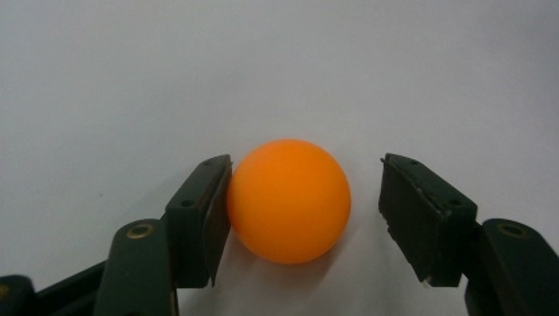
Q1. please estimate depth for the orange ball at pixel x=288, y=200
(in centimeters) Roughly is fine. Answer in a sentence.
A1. The orange ball at pixel x=288, y=200 appears at a camera distance of 8 cm.

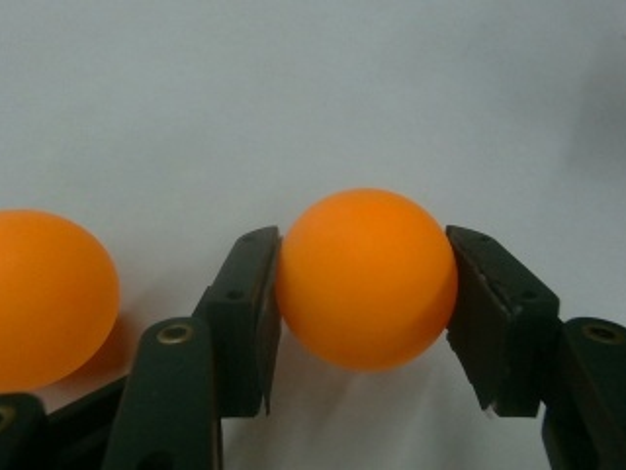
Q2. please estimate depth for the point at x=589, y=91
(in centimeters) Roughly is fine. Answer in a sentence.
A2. The point at x=589, y=91 appears at a camera distance of 22 cm.

